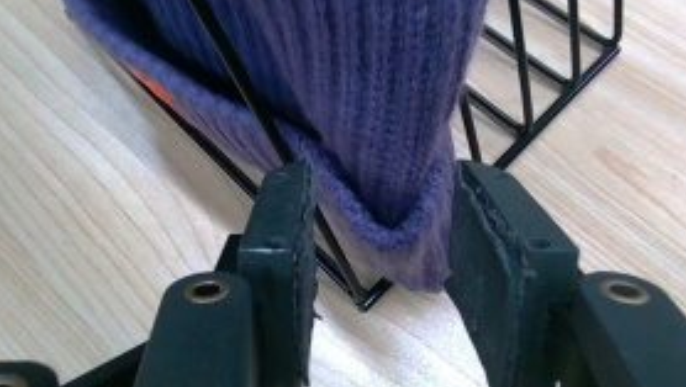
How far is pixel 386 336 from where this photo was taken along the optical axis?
0.606ft

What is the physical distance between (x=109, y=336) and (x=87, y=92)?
0.105m

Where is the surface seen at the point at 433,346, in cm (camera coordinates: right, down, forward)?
(3.0, 5.1, 18.3)

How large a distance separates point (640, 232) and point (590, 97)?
0.198 ft

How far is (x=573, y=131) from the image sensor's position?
0.711ft

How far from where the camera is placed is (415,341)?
0.184 m

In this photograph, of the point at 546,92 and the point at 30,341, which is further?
the point at 546,92

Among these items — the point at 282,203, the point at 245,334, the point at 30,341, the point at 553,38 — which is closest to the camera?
the point at 245,334

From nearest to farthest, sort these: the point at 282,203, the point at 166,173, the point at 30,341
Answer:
the point at 282,203 < the point at 30,341 < the point at 166,173

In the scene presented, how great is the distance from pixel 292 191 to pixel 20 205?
0.537ft

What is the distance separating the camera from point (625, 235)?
199 mm

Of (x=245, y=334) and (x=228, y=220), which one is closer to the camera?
(x=245, y=334)

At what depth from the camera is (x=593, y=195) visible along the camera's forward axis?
0.205m

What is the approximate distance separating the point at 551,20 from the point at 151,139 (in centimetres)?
18.1

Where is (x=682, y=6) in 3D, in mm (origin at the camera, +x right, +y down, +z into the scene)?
(157, -87, 243)

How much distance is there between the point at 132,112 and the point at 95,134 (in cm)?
1.7

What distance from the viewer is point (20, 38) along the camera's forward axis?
0.239 meters

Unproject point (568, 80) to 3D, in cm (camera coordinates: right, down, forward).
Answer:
(9.5, -4.8, 22.3)

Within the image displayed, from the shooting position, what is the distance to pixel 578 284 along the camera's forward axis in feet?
0.209

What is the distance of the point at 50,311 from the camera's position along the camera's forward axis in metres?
0.189

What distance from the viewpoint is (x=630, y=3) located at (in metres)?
0.244

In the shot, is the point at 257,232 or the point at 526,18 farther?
the point at 526,18

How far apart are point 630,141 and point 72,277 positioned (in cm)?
22.0
